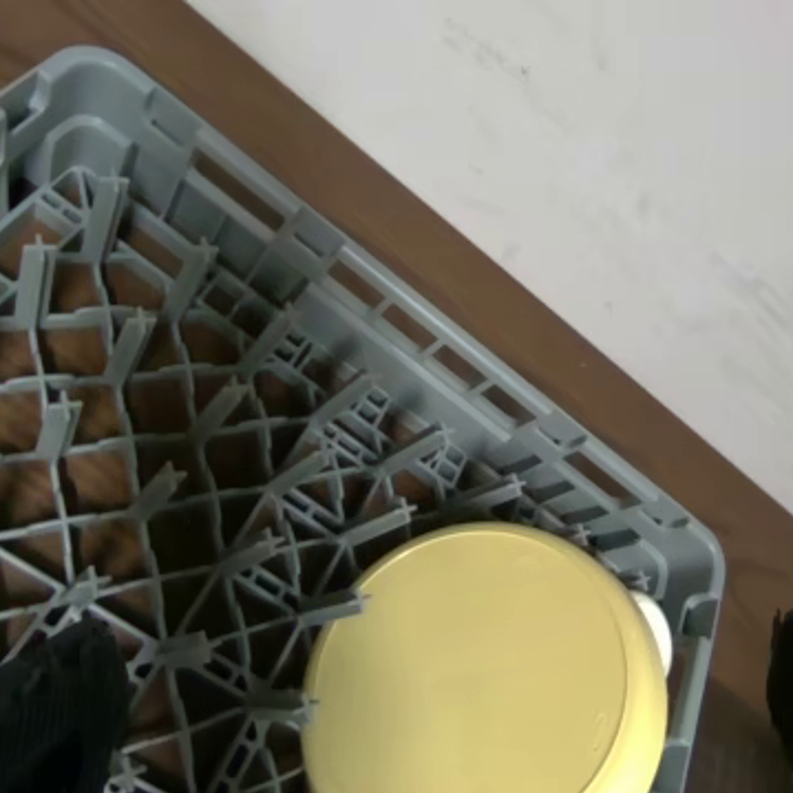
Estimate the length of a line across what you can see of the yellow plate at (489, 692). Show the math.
Actual size ≈ 17.0 cm
Opposite edges: (312, 659), (657, 659)
Size in pixels = 657 - 312 = 345 px
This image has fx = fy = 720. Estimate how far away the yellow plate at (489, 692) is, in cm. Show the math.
Distance = focal length · actual size / size in pixels = 720 · 17.0 / 345 = 35.5 cm
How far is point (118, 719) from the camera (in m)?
0.10
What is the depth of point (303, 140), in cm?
54.1
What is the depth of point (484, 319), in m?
0.57
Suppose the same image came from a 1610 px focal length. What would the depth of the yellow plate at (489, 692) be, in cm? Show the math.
Distance = focal length · actual size / size in pixels = 1610 · 17.0 / 345 = 79.3 cm
